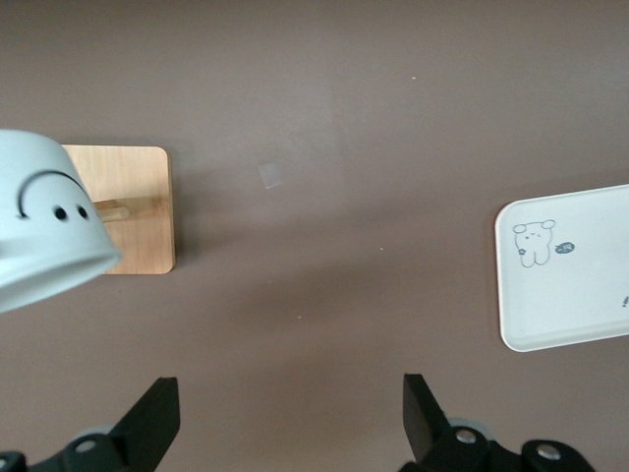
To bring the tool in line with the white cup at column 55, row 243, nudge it left.
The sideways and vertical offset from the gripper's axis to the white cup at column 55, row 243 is 14.0 centimeters left and 5.6 centimeters up.
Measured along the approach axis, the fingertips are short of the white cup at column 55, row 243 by 5.6 centimeters.
